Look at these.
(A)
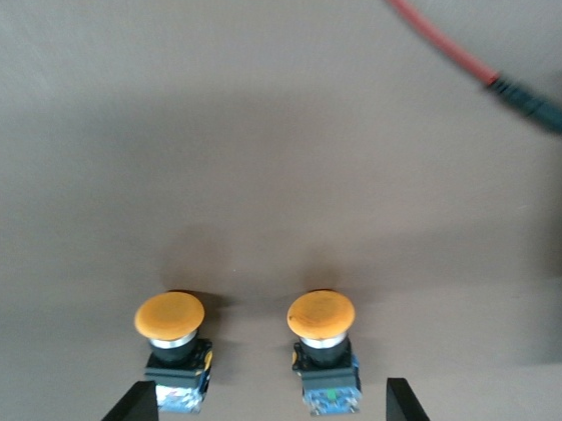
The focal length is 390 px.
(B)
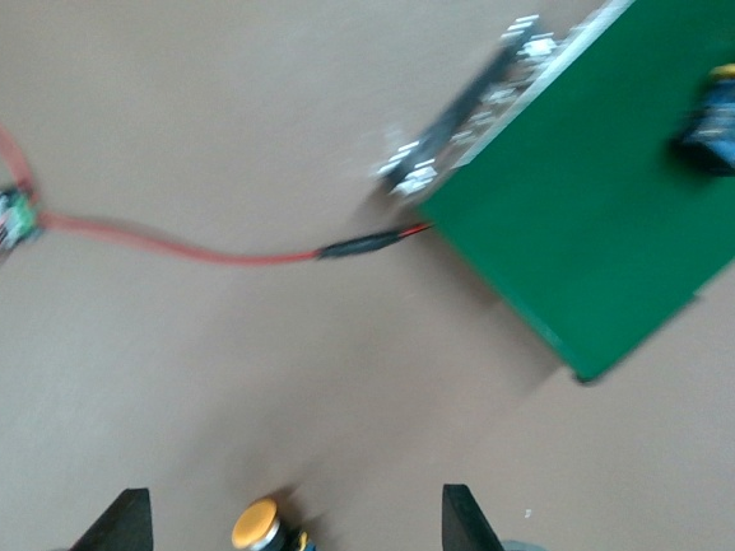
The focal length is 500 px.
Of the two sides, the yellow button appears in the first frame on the left.
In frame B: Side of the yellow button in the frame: left.
